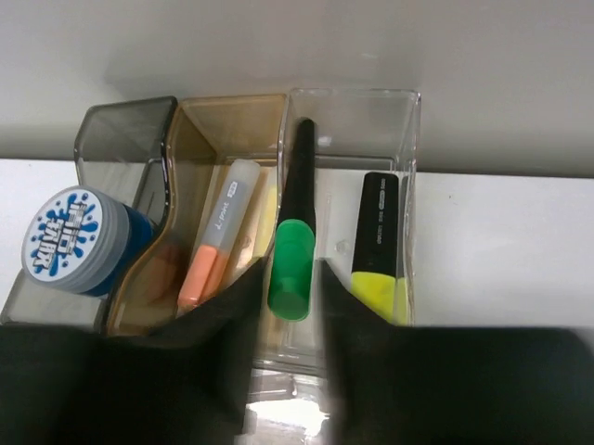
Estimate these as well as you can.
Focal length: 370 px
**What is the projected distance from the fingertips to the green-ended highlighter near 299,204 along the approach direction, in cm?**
2.3 centimeters

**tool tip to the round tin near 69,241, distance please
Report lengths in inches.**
5.7 inches

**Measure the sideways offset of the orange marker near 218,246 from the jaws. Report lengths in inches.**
2.2 inches to the left

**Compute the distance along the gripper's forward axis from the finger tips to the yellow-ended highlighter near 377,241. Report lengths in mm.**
57 millimeters

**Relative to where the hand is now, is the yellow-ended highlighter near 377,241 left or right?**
Right

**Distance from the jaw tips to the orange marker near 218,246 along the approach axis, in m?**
0.067 meters

